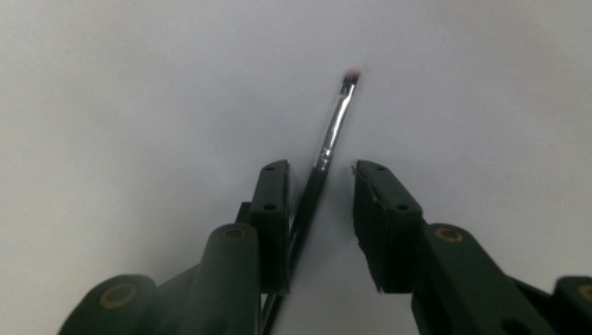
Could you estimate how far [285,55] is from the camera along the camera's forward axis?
103 millimetres

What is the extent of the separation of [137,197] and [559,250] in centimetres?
15.5

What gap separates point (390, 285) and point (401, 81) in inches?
2.62

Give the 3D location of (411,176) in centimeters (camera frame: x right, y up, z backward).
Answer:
(4.1, -0.3, -10.7)

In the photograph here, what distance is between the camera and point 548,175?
10.5cm

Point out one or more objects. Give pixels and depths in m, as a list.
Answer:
- thin black brush (334,131): 0.105 m

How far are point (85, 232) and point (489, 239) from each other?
14.9 cm

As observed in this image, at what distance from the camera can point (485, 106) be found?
10.3 centimetres

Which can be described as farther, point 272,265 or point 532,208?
point 532,208

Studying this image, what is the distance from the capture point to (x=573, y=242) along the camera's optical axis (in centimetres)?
10.8

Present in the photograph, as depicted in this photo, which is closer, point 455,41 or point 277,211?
point 277,211

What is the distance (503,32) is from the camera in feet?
0.329

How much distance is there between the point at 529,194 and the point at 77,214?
0.542 ft

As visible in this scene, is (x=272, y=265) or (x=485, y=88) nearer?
(x=272, y=265)

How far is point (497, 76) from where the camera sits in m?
0.102

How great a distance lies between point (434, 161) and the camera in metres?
0.106

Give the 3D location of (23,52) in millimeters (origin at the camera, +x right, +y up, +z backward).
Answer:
(-95, 41, -106)

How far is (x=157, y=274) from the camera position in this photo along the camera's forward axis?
115mm
